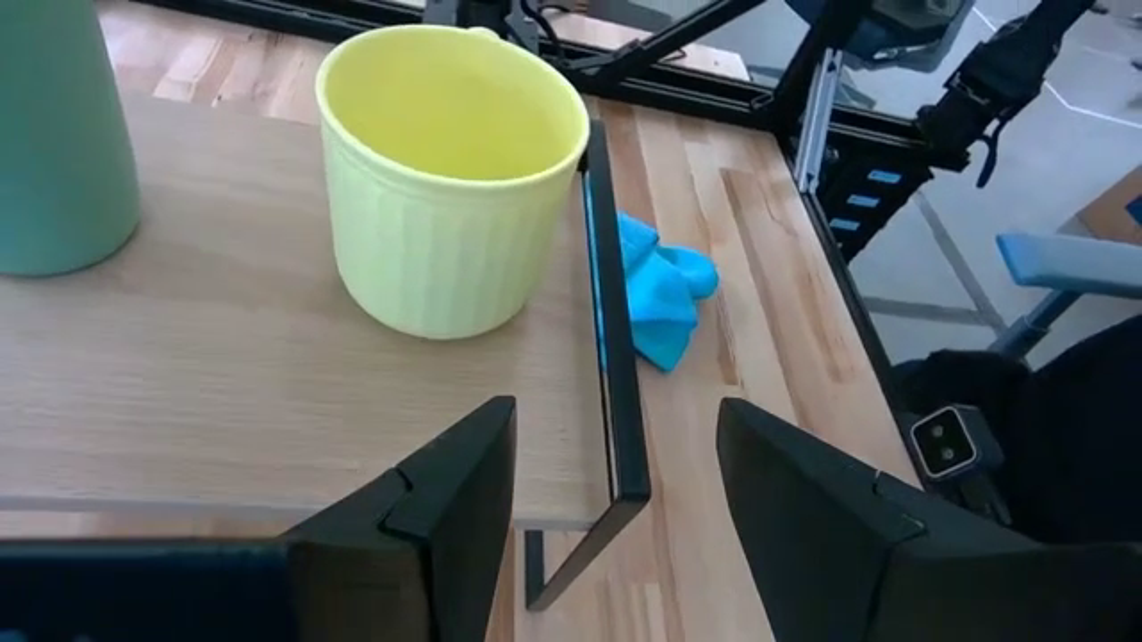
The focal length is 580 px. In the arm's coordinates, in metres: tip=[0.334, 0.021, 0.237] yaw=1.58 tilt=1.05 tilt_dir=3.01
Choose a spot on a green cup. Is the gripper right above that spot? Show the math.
Green cup: pixel (68, 181)
Spot straight below the gripper: (529, 585)
Gap right in the image ≈ -0.165 m
Gap up in the image ≈ 0.101 m
Image right, in the arm's axes = (cos(yaw), sin(yaw)) = (cos(1.58), sin(1.58)) = (-0.009, 1.000)
Image up, in the arm's axes = (-sin(yaw), cos(yaw)) = (-1.000, -0.009)
Move = gap right * image right + gap up * image up = -0.165 * (-0.009, 1.000) + 0.101 * (-1.000, -0.009) = (-0.100, -0.166) m
Target = tip + move = (0.334, 0.021) + (-0.100, -0.166) = (0.234, -0.145) m
Distance to move = sqrt((-0.100)^2 + (-0.166)^2) = 0.194 m
Lined up (within 0.02 m)? 0.194 >= 0.02, so no
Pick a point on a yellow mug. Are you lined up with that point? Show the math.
Yellow mug: pixel (454, 116)
Spot straight below the gripper: (529, 585)
Gap right in the image ≈ -0.050 m
Gap up in the image ≈ 0.149 m
Image right, in the arm's axes = (cos(yaw), sin(yaw)) = (cos(1.58), sin(1.58)) = (-0.009, 1.000)
Image up, in the arm's axes = (-sin(yaw), cos(yaw)) = (-1.000, -0.009)
Move = gap right * image right + gap up * image up = -0.050 * (-0.009, 1.000) + 0.149 * (-1.000, -0.009) = (-0.149, -0.051) m
Target = tip + move = (0.334, 0.021) + (-0.149, -0.051) = (0.185, -0.030) m
Distance to move = sqrt((-0.149)^2 + (-0.051)^2) = 0.157 m
Lined up (within 0.02 m)? 0.157 >= 0.02, so no
